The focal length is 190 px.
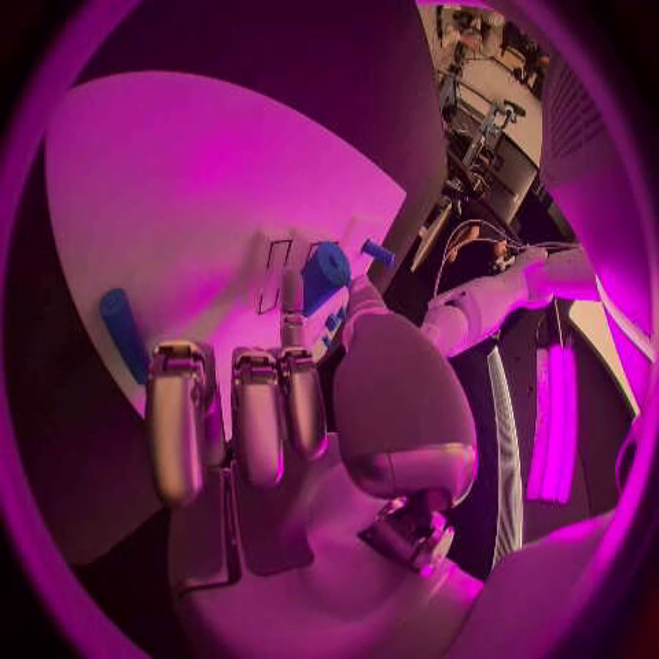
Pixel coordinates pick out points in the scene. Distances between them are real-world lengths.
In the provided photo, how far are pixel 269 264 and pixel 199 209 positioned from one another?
0.057 m

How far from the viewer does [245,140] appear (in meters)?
0.069

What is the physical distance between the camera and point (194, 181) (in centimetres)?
6.3

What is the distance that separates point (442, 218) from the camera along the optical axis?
52.05 inches

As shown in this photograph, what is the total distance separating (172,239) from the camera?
0.230 ft

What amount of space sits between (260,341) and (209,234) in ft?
0.393

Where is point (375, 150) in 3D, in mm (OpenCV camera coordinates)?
(51, -141, 146)

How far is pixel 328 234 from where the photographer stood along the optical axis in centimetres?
17.5

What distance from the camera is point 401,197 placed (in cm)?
26.6

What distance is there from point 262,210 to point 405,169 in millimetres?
232

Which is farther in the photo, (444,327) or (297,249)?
(444,327)

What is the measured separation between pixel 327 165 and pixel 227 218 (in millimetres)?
81

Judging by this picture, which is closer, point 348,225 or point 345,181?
point 345,181

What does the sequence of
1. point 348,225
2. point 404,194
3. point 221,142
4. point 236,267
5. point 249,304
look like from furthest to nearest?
point 404,194
point 348,225
point 249,304
point 236,267
point 221,142

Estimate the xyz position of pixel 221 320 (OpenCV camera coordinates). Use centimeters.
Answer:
(-8.0, -0.5, 13.1)

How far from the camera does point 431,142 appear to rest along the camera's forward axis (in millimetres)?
223

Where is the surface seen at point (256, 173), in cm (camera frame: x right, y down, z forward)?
(-3.8, -7.0, 8.6)

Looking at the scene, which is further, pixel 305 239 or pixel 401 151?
pixel 401 151

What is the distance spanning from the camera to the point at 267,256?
118 mm

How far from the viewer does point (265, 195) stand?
10.0 centimetres

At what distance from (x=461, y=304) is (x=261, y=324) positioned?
0.403 metres

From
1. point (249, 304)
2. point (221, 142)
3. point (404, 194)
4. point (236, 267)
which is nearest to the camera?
point (221, 142)

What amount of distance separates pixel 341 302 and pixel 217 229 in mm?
251
